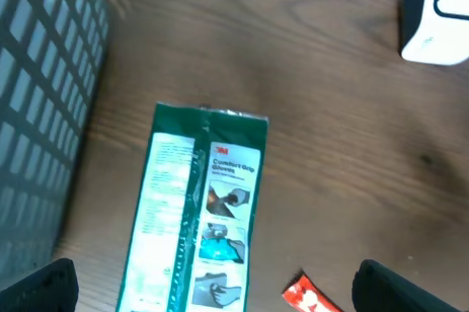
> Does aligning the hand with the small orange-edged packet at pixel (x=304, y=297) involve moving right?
yes
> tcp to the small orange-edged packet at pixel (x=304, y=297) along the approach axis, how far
Looks like 0.187 meters.
